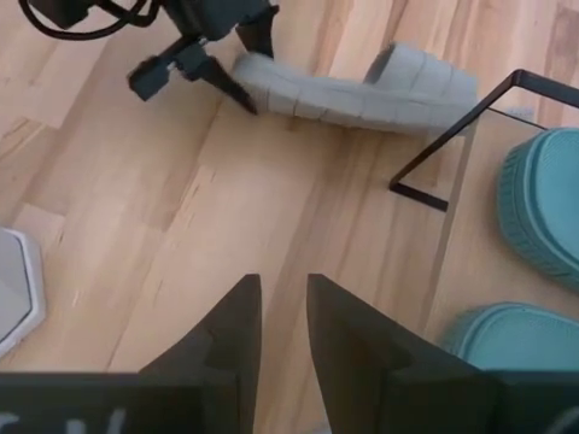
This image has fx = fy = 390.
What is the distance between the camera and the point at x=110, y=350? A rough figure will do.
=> 32 cm or so.
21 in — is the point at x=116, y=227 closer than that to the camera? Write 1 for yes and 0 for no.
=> 1
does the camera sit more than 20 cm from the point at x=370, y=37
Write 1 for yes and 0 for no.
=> 1
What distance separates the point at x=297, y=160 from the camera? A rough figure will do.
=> About 39 cm.
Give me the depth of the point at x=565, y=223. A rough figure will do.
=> Roughly 20 cm from the viewpoint.
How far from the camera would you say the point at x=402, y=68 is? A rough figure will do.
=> The point at x=402, y=68 sits about 32 cm away.
